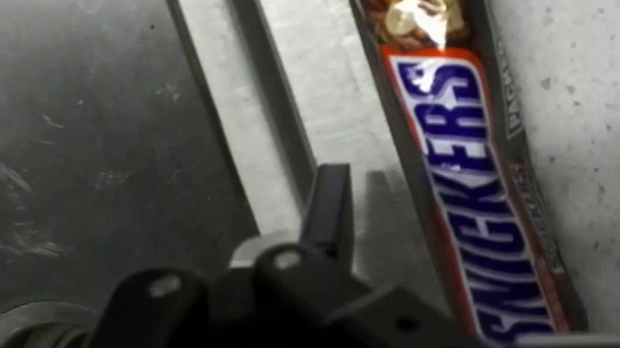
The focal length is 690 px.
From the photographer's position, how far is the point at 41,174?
358 millimetres

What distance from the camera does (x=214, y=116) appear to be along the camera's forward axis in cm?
20.1

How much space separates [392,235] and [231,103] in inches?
2.28

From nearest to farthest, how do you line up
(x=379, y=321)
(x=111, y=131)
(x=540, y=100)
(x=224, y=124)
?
(x=379, y=321) → (x=540, y=100) → (x=224, y=124) → (x=111, y=131)

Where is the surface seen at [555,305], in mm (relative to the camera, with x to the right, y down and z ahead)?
(58, 31, 161)

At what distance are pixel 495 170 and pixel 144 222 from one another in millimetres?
234

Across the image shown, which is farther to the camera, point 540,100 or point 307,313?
point 540,100

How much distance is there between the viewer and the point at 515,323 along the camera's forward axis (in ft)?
0.535

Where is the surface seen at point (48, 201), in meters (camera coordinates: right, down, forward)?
(-0.125, 0.012, 0.361)

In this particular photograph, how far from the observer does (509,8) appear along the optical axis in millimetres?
173

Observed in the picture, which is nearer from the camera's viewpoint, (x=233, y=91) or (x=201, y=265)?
(x=233, y=91)

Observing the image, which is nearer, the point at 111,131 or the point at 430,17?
the point at 430,17

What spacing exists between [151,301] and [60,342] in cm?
34.3

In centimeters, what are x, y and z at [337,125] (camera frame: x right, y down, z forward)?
(0.7, -1.3, 18.6)

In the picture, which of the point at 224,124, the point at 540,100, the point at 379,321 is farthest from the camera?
the point at 224,124

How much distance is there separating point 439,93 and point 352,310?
0.071 m

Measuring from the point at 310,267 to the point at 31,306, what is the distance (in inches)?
12.13

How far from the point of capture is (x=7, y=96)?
35.0cm

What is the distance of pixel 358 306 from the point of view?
0.097 m

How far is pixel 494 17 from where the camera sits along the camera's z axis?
6.36 inches

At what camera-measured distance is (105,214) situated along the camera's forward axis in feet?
1.173

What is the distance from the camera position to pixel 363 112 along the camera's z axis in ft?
0.605

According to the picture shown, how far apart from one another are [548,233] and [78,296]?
0.270 metres
